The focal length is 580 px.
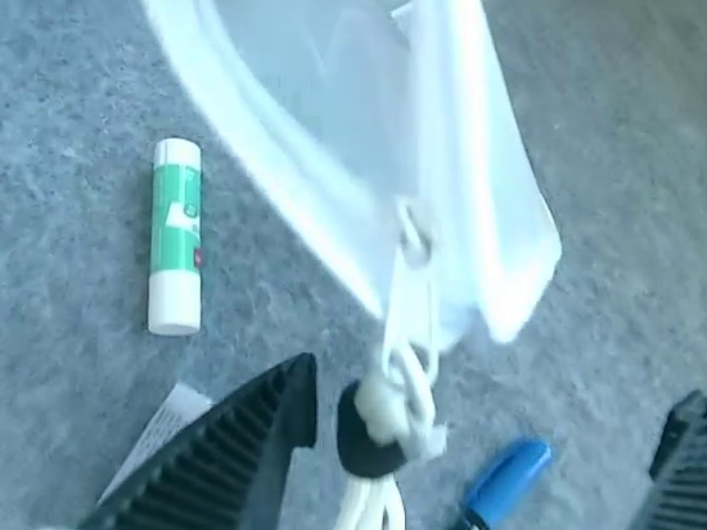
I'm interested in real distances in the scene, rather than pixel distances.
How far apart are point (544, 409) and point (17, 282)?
226 mm

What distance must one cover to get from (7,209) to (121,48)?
95mm

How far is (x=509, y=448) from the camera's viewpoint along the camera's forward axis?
0.24 m

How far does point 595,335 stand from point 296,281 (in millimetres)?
139

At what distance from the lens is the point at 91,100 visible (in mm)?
270

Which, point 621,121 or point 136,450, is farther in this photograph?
point 621,121

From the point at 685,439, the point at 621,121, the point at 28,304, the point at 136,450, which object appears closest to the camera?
the point at 685,439

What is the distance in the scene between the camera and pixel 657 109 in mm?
317

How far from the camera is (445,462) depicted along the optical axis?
0.24 metres

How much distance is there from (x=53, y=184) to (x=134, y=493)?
0.680 ft

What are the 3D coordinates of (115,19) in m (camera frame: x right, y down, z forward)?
(-0.118, -0.121, 0.287)

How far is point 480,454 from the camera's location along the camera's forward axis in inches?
9.44

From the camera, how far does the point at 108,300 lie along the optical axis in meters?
0.24

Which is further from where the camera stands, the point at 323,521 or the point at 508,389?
the point at 508,389

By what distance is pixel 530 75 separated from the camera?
312 millimetres

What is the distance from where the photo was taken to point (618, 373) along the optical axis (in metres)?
0.26

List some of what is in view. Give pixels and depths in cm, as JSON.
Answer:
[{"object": "blue-capped marker", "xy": [498, 492], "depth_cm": 22.6}]

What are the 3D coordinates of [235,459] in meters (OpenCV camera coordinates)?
(-0.019, 0.032, 0.094)
